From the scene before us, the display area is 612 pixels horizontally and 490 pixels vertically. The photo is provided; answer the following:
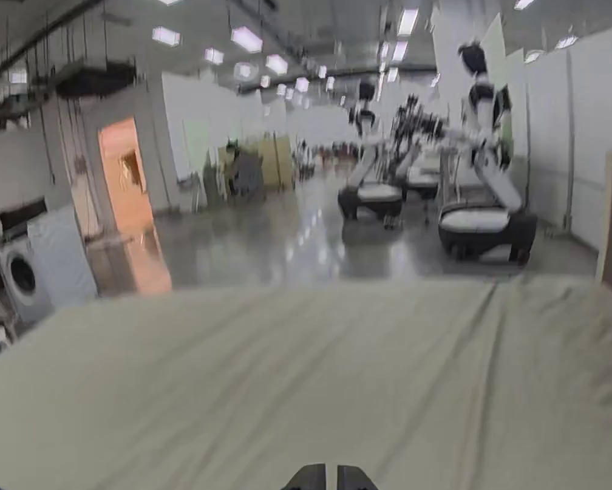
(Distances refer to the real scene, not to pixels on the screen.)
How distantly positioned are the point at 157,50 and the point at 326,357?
8807mm

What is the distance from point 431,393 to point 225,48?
8.640m

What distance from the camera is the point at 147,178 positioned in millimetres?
7229

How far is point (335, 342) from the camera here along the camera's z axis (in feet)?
2.216

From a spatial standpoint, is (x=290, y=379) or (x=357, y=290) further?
(x=357, y=290)

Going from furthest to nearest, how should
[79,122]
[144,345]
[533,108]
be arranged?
1. [79,122]
2. [533,108]
3. [144,345]

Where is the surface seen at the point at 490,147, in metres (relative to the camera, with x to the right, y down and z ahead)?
(1.225, -0.722, 2.123)

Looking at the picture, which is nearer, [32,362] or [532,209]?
[32,362]

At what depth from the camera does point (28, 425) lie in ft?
1.645

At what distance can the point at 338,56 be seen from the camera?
24.207 feet

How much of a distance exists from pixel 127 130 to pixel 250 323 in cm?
785.5

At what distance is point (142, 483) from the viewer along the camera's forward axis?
36.8 centimetres

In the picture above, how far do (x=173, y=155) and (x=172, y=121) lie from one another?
738 millimetres

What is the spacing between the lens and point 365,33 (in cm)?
709.6

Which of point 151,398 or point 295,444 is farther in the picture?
point 151,398

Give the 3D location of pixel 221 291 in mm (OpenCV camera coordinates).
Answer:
(-263, 139, 1055)

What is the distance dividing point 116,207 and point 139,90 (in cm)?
267.7

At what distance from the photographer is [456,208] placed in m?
2.467

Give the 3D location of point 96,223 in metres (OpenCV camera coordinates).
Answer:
(-4.951, -0.752, 7.367)

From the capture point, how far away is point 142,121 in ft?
22.685

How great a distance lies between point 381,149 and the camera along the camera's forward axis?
3801 mm

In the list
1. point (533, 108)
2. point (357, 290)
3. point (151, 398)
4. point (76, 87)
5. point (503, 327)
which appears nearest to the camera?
point (151, 398)

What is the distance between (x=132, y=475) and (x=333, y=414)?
0.321m
